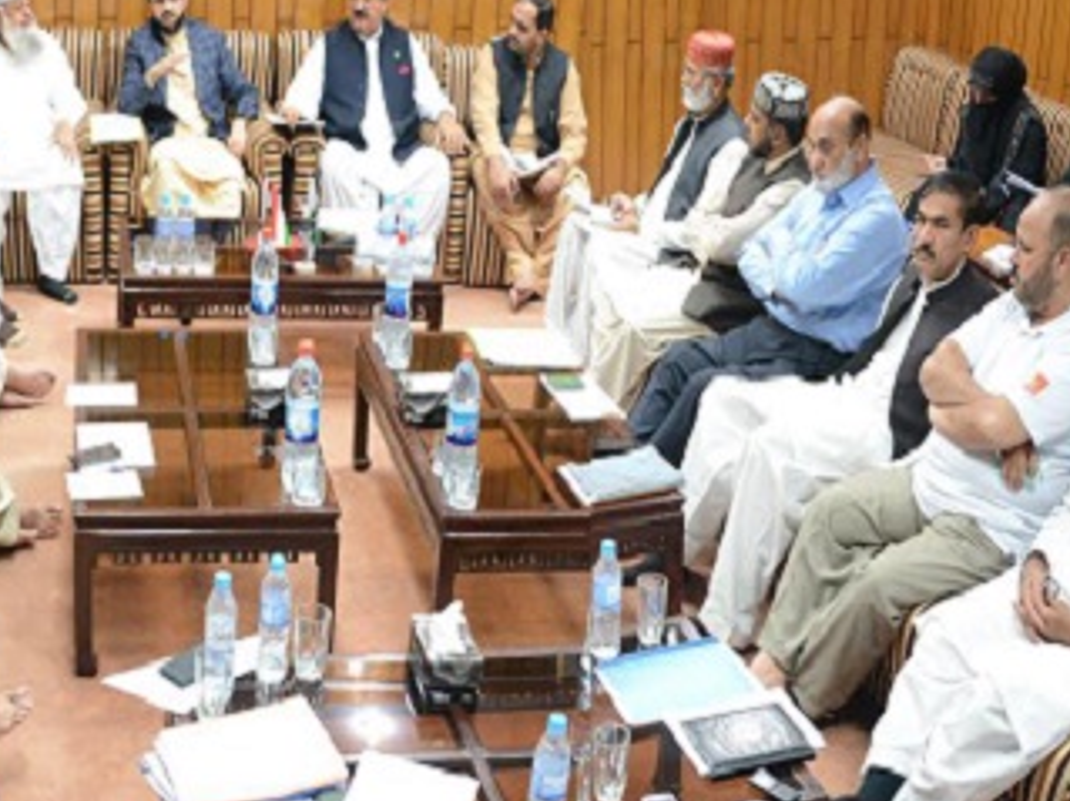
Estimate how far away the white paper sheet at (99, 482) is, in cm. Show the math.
Edges: (65, 485), (142, 483)
Actual span ≈ 20.4 cm
Apparent span = sqrt((142 - 65)^2 + (485 - 483)^2) = 77 px
Focal length ≈ 1830 px
Distance from the camera = focal length * actual span / apparent span = 1830 * 20.4 / 77 = 484.8 cm
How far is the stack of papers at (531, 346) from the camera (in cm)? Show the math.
Edges: (471, 348), (576, 349)
Actual span ≈ 33.4 cm
Apparent span = sqrt((576 - 471)^2 + (349 - 348)^2) = 105 px
Distance from the camera = focal length * actual span / apparent span = 1830 * 33.4 / 105 = 582.1 cm
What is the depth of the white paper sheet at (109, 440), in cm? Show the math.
Edges: (73, 450), (154, 450)
Actual span ≈ 22.7 cm
Apparent span = 154 - 73 = 81 px
Distance from the camera = focal length * actual span / apparent span = 1830 * 22.7 / 81 = 512.9 cm
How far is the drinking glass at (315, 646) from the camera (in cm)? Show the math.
Edges: (315, 603), (308, 690)
Actual span ≈ 18.6 cm
Apparent span = sqrt((315 - 308)^2 + (690 - 603)^2) = 87 px
Distance from the camera = focal length * actual span / apparent span = 1830 * 18.6 / 87 = 391.2 cm
